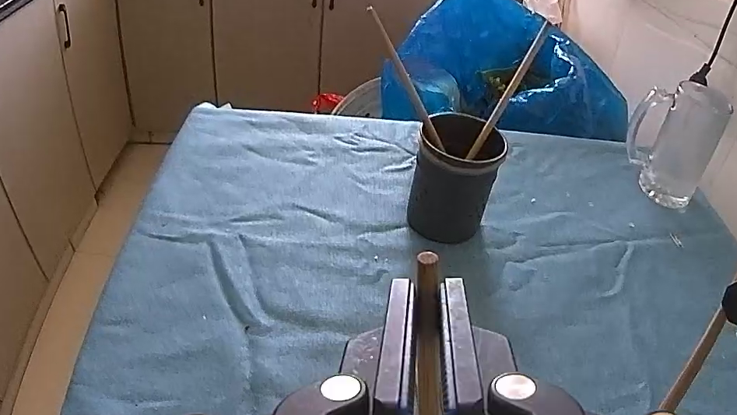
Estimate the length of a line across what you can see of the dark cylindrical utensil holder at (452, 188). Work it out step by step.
Real size ≈ 12.5 cm
Edges: (445, 243), (469, 115)
Size in the image = √((469 − 445)² + (243 − 115)²) = 130 px
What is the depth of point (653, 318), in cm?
41.5
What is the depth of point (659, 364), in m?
0.371
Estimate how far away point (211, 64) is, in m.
1.462
